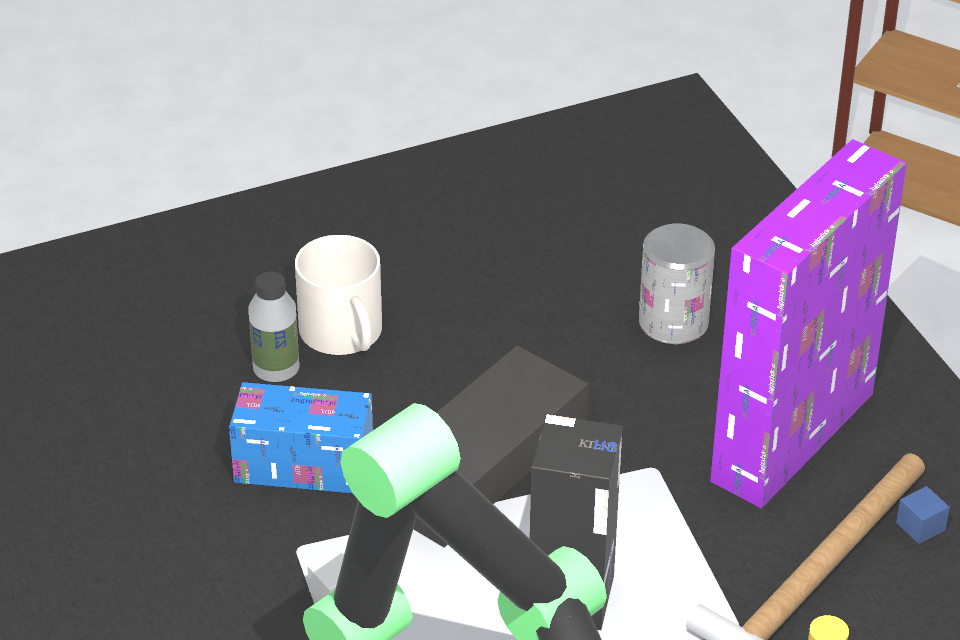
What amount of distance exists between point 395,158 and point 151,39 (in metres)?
1.469

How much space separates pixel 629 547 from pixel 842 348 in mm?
286

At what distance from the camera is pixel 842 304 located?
92.62 inches

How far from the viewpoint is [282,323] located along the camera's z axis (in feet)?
8.185

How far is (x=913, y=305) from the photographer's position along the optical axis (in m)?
3.678

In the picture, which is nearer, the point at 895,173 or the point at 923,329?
the point at 895,173

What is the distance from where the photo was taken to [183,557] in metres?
2.358

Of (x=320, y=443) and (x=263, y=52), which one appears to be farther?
(x=263, y=52)

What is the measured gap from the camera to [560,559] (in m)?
2.091

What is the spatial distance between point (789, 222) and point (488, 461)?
1.231ft

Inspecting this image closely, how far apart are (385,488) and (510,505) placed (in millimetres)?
540

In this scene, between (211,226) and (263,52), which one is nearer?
(211,226)

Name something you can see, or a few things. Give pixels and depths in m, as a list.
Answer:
- box [296, 435]: 2.379 m
- mug [339, 294]: 2.521 m

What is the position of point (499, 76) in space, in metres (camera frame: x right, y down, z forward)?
(0.033, -0.407, 4.114)

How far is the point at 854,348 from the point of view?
2.430 meters

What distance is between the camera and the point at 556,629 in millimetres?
2051

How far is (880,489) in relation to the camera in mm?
2392

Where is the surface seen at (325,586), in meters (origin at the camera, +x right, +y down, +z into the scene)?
(-0.143, 0.247, 2.282)
